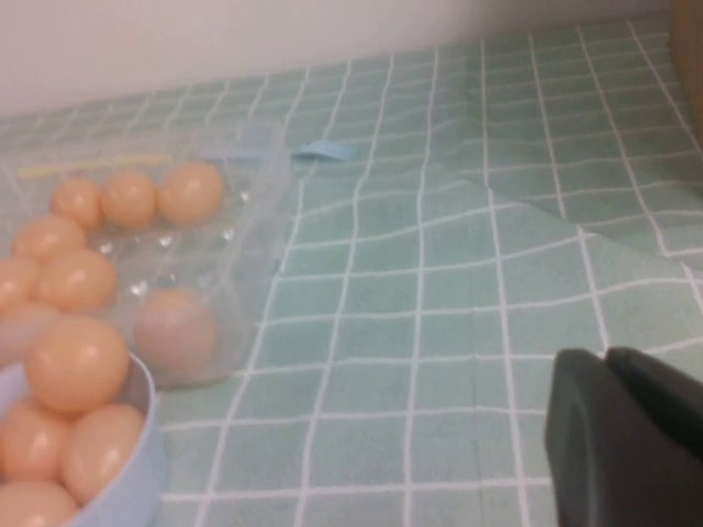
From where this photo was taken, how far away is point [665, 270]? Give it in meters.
0.348
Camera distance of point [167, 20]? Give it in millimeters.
736
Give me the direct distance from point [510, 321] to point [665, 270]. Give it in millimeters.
84
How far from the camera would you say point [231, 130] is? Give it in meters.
0.491
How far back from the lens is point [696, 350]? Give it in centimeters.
30.5
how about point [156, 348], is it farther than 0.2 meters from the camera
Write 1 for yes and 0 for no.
1
